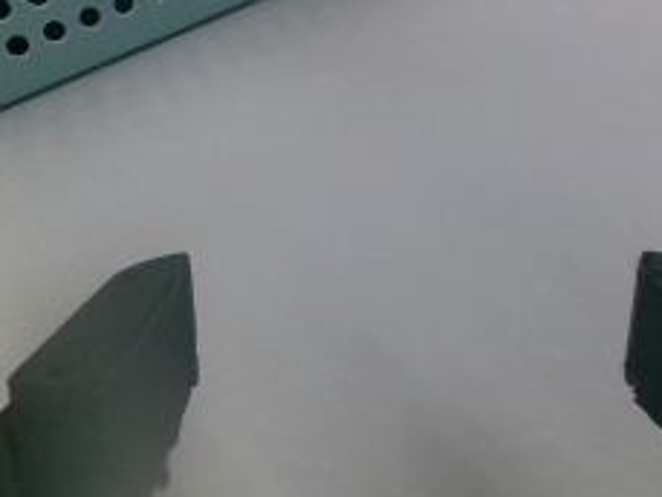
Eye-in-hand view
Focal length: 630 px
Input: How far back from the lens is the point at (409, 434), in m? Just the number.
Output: 0.159
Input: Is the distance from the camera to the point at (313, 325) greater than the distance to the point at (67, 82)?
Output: No.
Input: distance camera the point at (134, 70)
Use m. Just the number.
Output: 0.273
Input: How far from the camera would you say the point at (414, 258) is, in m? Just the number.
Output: 0.194
